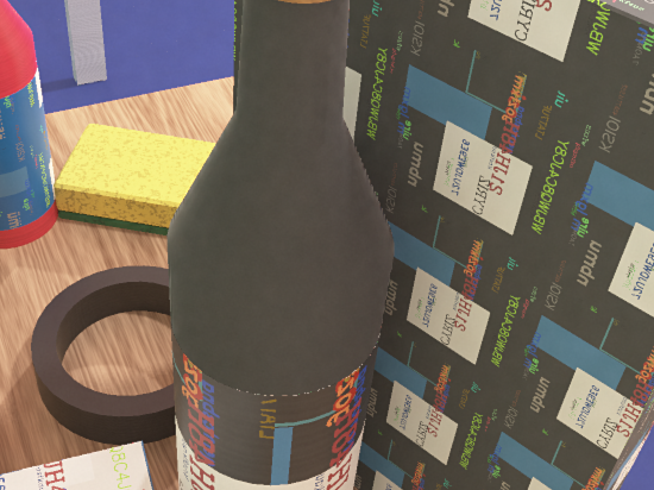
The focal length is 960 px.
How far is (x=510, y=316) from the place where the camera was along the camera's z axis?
333 mm

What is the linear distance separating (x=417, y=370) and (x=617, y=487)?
10.3 cm

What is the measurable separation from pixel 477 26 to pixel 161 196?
323mm

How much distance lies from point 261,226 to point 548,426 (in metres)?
0.140

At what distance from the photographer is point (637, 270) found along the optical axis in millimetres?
286

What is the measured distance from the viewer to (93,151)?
59.0cm

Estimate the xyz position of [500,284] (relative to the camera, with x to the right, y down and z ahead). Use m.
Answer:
(0.059, 0.014, 0.328)

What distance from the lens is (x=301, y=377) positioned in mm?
314

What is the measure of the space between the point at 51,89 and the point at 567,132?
71.12 inches

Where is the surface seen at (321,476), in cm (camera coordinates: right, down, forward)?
(-0.2, 8.7, 36.3)

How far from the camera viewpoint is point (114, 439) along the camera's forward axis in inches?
18.58

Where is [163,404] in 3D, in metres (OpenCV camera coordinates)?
(-0.079, 0.077, 0.465)

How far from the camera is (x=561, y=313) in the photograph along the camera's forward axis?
316mm

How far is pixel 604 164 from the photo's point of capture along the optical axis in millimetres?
274

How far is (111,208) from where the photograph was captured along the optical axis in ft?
1.877

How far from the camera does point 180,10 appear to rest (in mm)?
2202
